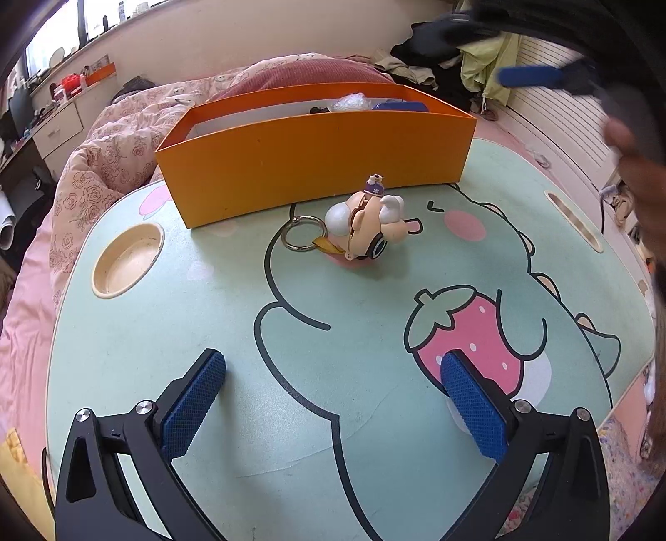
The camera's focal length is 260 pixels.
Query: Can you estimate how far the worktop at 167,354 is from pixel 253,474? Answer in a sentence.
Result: The distance separating pixel 253,474 and the worktop at 167,354 is roughly 7.7 centimetres.
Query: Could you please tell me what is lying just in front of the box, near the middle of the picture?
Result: It is a small figurine keychain with a metal ring.
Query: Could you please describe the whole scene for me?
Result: A small pale green table with a cartoon design stands on a bed with pink bedding, and it holds an open cardboard-style box and a little figure with a metal ring. Gripper jaws with blue pads reach in from the bottom, and part of another dark device with a hand shows at the right. In the background there is a desk by a window and a pile of clothes.
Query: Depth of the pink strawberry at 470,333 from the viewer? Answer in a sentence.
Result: The distance between the lens and the pink strawberry at 470,333 is 12.2 centimetres.
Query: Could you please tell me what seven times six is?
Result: Seven times six is forty-two.
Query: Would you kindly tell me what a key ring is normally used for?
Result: A key ring is normally used to hold keys together so they are easy to carry.
